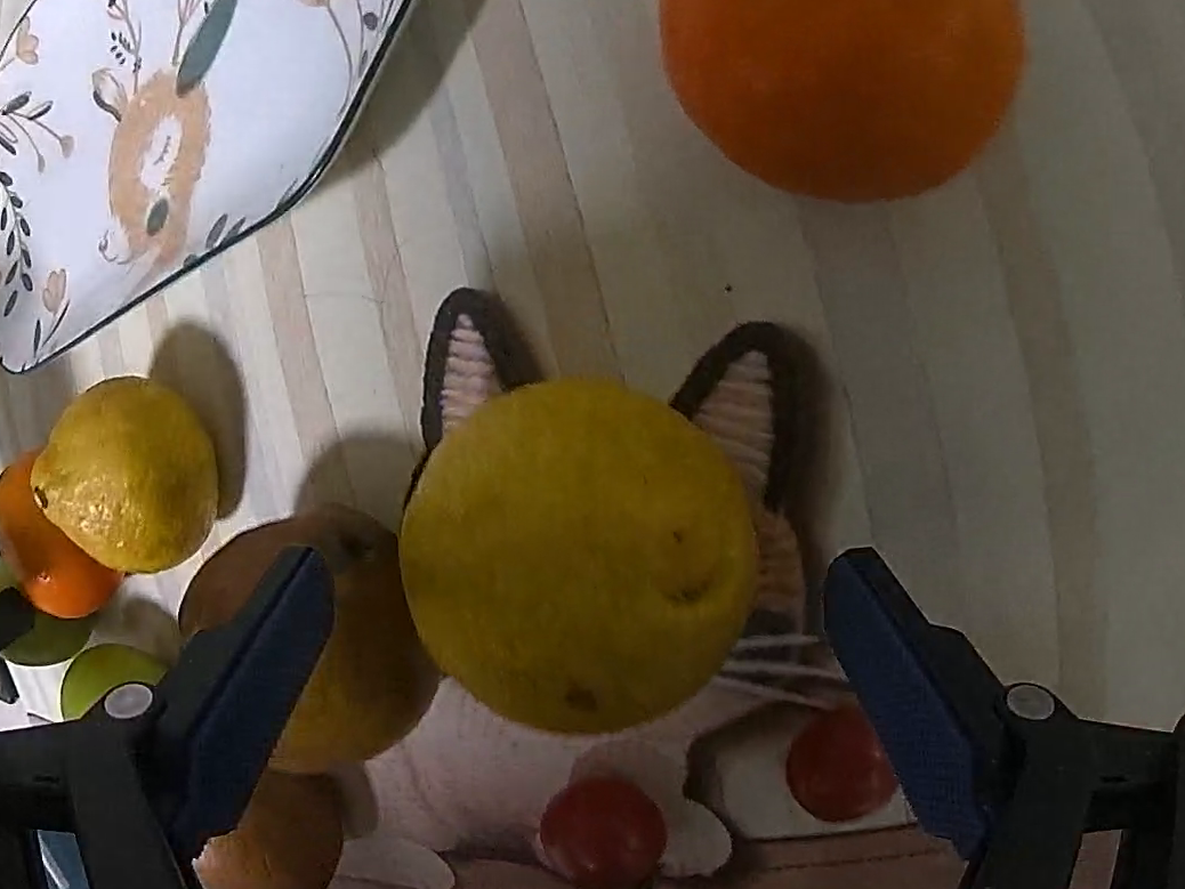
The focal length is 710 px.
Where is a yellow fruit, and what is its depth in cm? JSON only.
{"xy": [578, 549], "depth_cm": 9.8}
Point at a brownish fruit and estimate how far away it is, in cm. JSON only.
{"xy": [280, 858], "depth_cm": 15.8}
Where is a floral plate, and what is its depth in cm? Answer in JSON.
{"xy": [191, 71], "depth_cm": 18.6}
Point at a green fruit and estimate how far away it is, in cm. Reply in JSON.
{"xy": [102, 668], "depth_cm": 19.8}
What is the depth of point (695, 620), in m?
0.098
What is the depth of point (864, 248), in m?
0.129
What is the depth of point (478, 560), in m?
0.103
